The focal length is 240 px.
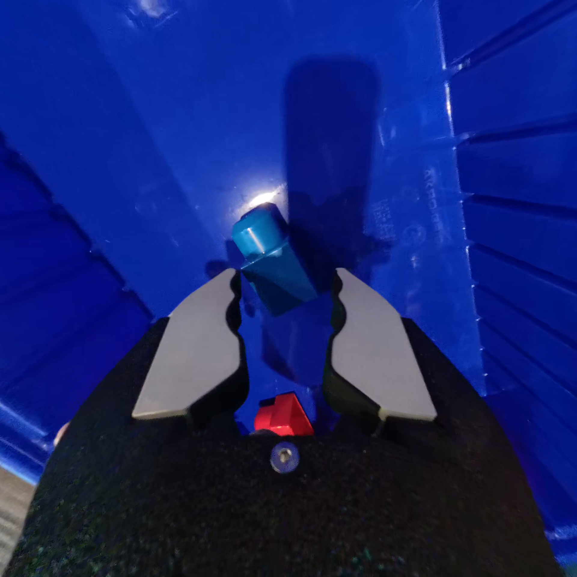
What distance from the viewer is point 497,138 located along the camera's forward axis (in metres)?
0.11

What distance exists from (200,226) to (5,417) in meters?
0.13

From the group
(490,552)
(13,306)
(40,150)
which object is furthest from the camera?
(40,150)

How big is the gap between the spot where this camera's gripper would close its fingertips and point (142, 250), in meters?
0.10

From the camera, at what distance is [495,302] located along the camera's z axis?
0.16 m

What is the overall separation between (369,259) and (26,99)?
216mm

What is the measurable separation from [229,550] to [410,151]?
175 mm

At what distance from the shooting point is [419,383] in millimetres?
68

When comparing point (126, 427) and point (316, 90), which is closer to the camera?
point (126, 427)

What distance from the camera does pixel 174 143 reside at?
0.453 ft

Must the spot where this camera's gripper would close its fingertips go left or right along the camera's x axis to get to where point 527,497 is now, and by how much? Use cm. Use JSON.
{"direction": "right", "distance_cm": 4.7}

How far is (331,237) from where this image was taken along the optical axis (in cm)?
16.1

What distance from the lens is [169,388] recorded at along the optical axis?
6.6 cm

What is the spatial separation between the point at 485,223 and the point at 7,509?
3.75 metres

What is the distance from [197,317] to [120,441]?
0.143ft

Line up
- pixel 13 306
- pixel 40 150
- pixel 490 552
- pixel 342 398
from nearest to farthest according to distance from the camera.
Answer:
pixel 490 552 < pixel 342 398 < pixel 13 306 < pixel 40 150

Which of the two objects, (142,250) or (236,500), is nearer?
(236,500)

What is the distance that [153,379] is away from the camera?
0.07 m

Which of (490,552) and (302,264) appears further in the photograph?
(302,264)

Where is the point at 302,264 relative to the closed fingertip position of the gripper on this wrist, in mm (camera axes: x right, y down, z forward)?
(9, -4, -13)

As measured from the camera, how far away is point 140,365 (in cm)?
7.2

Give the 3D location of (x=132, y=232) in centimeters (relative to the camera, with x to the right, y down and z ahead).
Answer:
(-10.4, -3.7, 16.2)

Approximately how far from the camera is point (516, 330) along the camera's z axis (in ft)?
0.49

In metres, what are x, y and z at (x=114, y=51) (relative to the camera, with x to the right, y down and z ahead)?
(-0.087, -0.118, 0.121)

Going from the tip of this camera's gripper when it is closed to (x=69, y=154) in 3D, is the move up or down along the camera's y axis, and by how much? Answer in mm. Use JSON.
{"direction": "up", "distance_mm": 68}

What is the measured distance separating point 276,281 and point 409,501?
101 millimetres

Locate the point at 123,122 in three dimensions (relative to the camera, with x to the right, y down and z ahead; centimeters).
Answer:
(-9.1, -9.2, 13.4)
